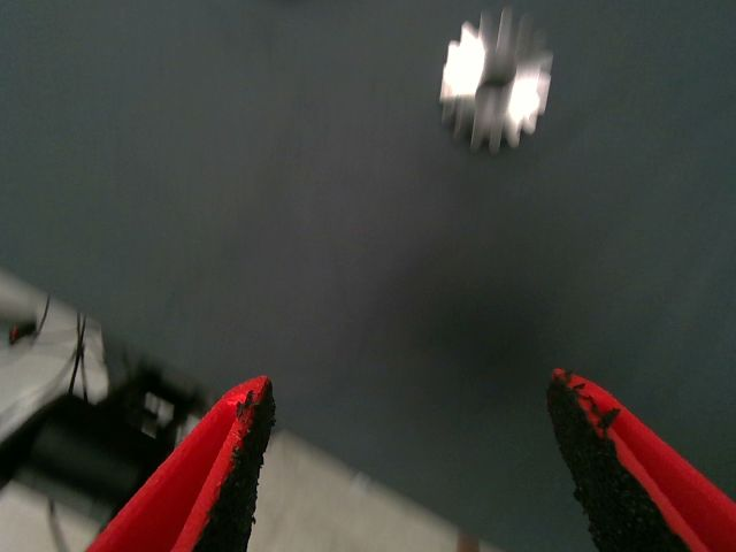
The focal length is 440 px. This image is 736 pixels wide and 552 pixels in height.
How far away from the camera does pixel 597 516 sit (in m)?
0.075

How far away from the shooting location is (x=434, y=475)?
29.1 cm

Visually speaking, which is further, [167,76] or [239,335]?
[239,335]

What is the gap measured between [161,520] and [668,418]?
295 millimetres

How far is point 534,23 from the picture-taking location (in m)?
0.204

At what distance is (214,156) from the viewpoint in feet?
0.780

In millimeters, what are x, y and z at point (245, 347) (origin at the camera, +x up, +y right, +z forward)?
(-48, -79, 270)

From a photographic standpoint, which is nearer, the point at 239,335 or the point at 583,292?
the point at 583,292

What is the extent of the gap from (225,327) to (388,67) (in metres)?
0.173

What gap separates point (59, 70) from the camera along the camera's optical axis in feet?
0.755

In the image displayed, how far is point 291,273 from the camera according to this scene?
254 mm

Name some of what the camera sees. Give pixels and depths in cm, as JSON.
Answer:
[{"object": "blurred bright gear", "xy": [498, 77], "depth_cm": 21.2}]

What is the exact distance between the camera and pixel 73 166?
24.6 cm

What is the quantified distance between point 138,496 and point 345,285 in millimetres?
194

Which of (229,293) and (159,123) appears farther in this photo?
(229,293)

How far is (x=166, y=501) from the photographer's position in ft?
0.207

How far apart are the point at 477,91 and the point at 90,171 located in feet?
0.706

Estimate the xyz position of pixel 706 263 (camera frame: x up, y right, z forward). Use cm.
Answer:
(0.3, 17.8, 23.4)
